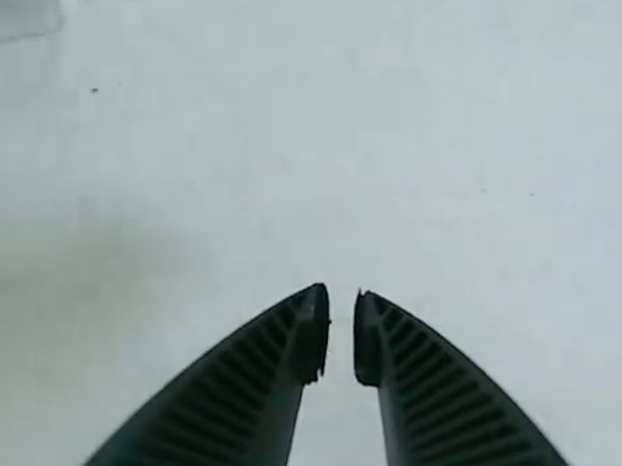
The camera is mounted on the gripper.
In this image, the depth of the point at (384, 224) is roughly 21.9 cm.
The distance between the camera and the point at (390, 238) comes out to 22.0 cm.
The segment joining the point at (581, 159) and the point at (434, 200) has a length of 6.1 cm.
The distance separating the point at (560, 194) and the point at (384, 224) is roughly 7.2 cm.
